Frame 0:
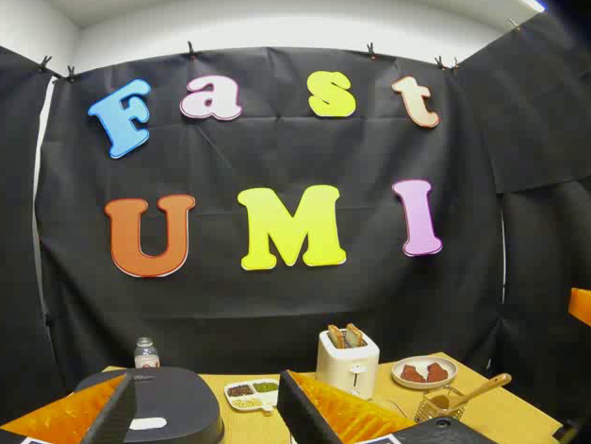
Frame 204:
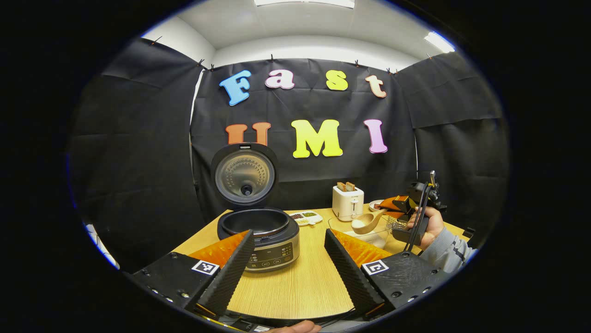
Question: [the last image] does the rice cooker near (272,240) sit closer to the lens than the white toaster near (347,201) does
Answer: Yes.

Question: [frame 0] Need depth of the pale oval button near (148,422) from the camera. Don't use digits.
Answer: Nine inches.

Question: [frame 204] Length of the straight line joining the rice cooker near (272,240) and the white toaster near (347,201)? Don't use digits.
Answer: Sixteen inches.

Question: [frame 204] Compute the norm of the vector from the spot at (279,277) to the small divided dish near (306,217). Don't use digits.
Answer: Sixteen inches.

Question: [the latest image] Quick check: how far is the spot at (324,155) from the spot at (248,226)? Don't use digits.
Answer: Twenty-seven inches.

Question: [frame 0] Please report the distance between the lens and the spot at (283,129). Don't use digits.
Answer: Thirty-nine inches.

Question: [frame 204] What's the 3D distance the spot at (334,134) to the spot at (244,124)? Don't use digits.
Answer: Twenty-three inches.

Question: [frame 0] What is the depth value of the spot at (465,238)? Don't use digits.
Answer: Thirty-seven inches.

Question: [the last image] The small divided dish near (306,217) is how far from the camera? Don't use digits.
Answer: Twenty-six inches.

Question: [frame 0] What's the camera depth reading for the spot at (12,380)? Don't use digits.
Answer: Twenty inches.

